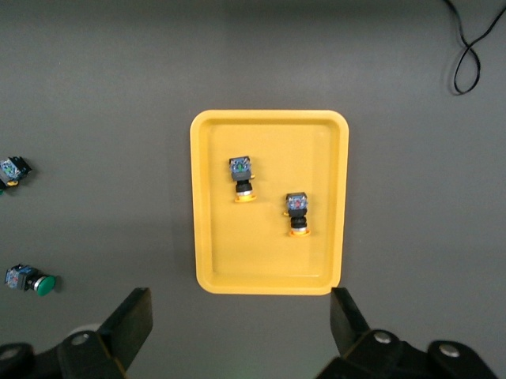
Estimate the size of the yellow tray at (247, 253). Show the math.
Physical size ≈ 33.4 cm
Opposite edges: (269, 110), (269, 294)
Apparent size = 294 − 110 = 184 px
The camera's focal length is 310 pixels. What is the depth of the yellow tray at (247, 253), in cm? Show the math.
Depth = focal length × physical size ÷ apparent size = 310 × 33.4 ÷ 184 = 56.3 cm
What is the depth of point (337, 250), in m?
0.552
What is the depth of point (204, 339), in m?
0.629
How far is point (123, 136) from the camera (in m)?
0.554
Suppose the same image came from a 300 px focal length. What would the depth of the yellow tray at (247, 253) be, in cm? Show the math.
Depth = focal length × physical size ÷ apparent size = 300 × 33.4 ÷ 184 = 54.5 cm
